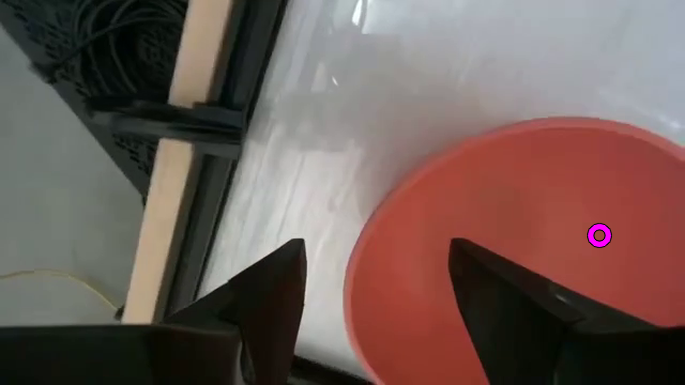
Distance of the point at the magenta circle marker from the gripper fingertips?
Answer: 14.0 centimetres
